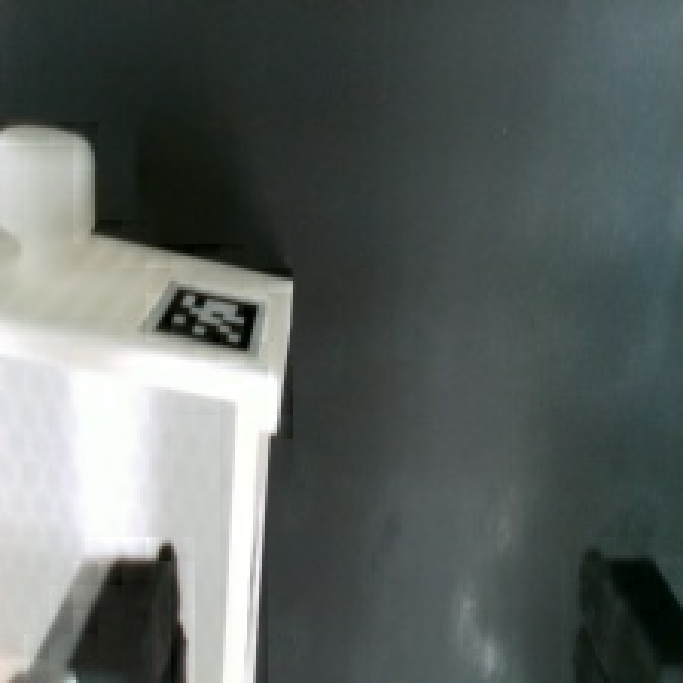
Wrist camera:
The depth of the point at x=71, y=400 is 14.0 centimeters.
The point at x=641, y=80 sits 13.3 centimeters from the camera.
Depth comparison of the point at x=141, y=92 and the point at x=583, y=416: the farther is the point at x=583, y=416.
From the camera's viewpoint, the farther of the point at x=471, y=532 and the point at x=440, y=74 is the point at x=471, y=532.
